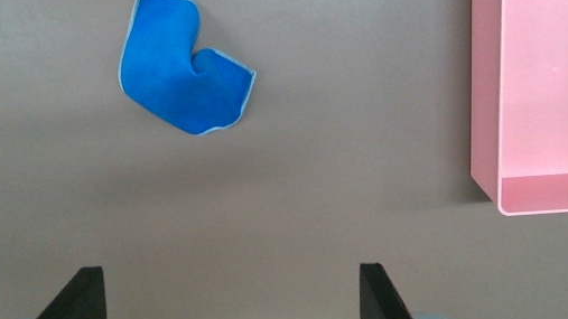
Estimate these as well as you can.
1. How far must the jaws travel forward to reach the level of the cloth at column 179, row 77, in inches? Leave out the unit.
15.1
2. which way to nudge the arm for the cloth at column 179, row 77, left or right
left
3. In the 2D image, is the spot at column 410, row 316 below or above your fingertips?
below
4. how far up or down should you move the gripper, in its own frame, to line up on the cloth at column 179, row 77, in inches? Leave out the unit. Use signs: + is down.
-2.4
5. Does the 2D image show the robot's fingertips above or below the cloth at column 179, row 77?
below
